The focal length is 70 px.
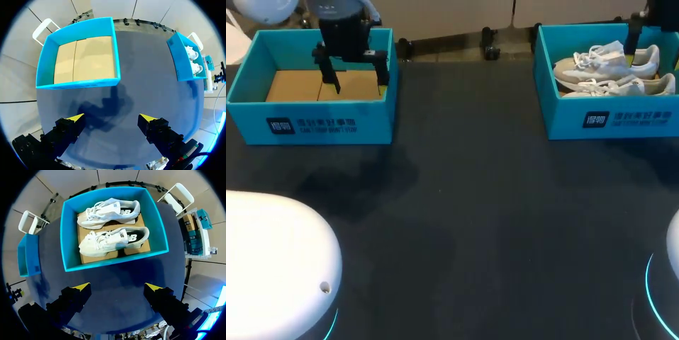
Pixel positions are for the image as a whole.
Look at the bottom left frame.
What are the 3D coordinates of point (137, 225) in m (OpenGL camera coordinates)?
(0.098, 0.159, -0.346)

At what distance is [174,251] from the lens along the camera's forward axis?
37.0 cm

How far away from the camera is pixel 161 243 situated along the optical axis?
25.3 cm

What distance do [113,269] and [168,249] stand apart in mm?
253

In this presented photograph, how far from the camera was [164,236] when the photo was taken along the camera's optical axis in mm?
220

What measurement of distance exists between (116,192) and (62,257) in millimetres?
337

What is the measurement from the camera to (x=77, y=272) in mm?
345

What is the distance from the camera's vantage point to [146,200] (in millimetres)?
245

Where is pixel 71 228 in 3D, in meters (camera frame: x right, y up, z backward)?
(-0.210, 0.130, -0.271)

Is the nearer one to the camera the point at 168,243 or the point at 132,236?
the point at 132,236

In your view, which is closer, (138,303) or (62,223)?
(62,223)

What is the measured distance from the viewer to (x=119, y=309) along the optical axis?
365mm

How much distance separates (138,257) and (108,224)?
0.741 feet

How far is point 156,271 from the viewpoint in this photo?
36.7 cm

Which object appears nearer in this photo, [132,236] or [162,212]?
[132,236]

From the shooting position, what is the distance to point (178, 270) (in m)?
0.377

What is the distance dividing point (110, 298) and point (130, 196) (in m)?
0.541

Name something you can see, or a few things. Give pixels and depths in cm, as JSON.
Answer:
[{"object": "teal box", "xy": [116, 262], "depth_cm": 21.3}]
